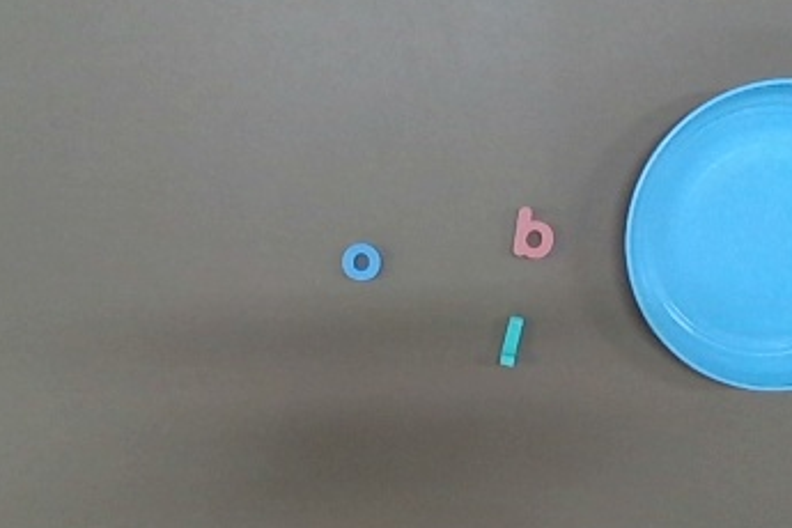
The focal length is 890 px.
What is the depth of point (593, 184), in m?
0.578
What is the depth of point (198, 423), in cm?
60.3
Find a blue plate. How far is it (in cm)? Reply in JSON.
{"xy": [786, 207], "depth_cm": 57.2}
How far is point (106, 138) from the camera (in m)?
0.580
